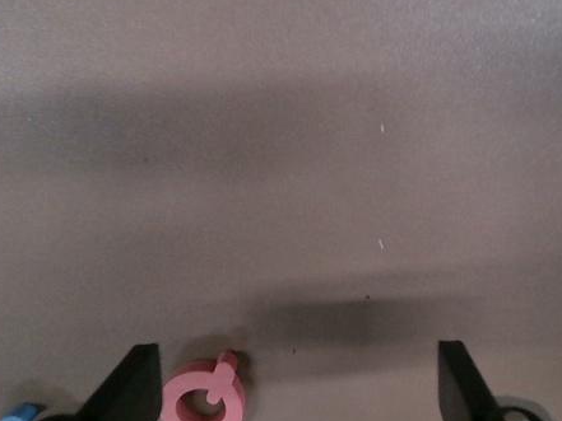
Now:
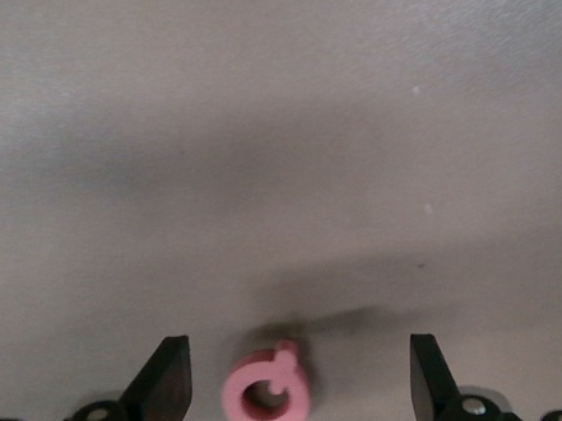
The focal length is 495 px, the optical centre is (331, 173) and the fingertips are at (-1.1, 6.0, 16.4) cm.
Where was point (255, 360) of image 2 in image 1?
[196, 369]
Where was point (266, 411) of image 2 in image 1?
[201, 418]
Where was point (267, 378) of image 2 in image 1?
[205, 387]
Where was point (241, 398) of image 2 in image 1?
[177, 403]
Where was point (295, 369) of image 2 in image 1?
[233, 382]
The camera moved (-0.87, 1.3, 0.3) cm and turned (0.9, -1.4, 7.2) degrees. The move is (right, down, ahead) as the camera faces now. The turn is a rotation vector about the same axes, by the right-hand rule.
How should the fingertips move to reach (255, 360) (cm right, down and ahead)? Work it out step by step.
In image 1: (196, 369)
Lens distortion: small
Without the rotation = (196, 369) rotated by (-0.9, 1.4, -7.2) degrees = (234, 392)
Shift in y = 392 - 360 = 32 px
Pixels from centre = 392 - 173 = 219 px
Depth = (focal length * move down - pixels from centre * move ahead) / shift = (495 * 1.3 - 219 * 0.3) / 32 = (643.5 - 65.7) / 32 = 577.8 / 32 = 18.1 cm
Right of the camera = (x - centre x) * depth / focal length = (255 - 331) * 18.1 / 495 = -2.8 cm
Down from the camera = (y - centre y) * depth / focal length = (360 - 173) * 18.1 / 495 = 6.8 cm
Offset = (right, down, depth) - fingertips = (-2.8, 6.8, 18.1) - (-1.1, 6.0, 16.4) = (-1.7, 0.8, 1.7) cm
Between the fingers? no
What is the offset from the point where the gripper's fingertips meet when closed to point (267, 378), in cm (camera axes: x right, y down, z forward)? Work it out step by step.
In image 1: (205, 387)
Lens distortion: small
Without the rotation = (205, 387) rotated by (-0.9, 1.4, -7.2) degrees = (245, 409)
Shift in y = 409 - 378 = 31 px
Pixels from centre = 409 - 173 = 236 px
Depth = (focal length * move down - pixels from centre * move ahead) / shift = (495 * 1.3 - 236 * 0.3) / 31 = (643.5 - 70.8) / 31 = 572.7 / 31 = 18.5 cm
Right of the camera = (x - centre x) * depth / focal length = (267 - 331) * 18.5 / 495 = -2.4 cm
Down from the camera = (y - centre y) * depth / focal length = (378 - 173) * 18.5 / 495 = 7.7 cm
Offset = (right, down, depth) - fingertips = (-2.4, 7.7, 18.5) - (-1.1, 6.0, 16.4) = (-1.3, 1.7, 2.1) cm
Between the fingers? no
